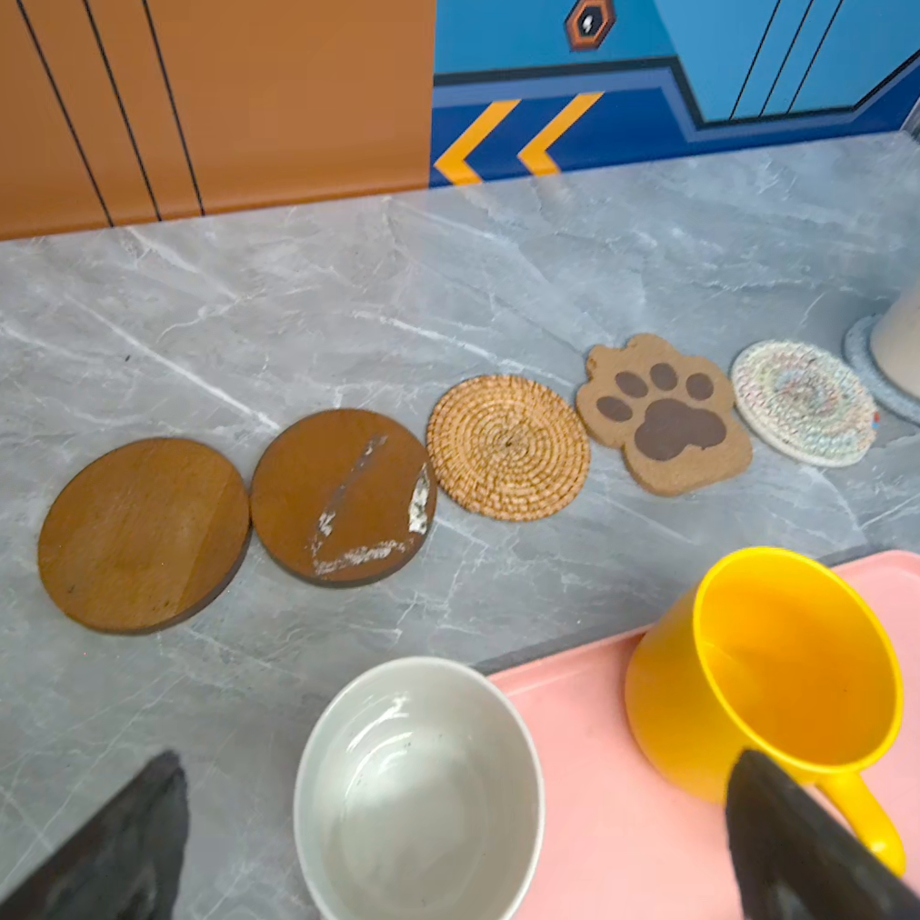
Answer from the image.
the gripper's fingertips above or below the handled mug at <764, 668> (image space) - Below.
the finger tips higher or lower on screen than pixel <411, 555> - Lower.
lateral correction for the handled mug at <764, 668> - Right.
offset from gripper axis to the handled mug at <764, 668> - Right by 5.9 in, down by 5.4 in.
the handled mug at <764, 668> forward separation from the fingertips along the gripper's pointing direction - 6.1 in.
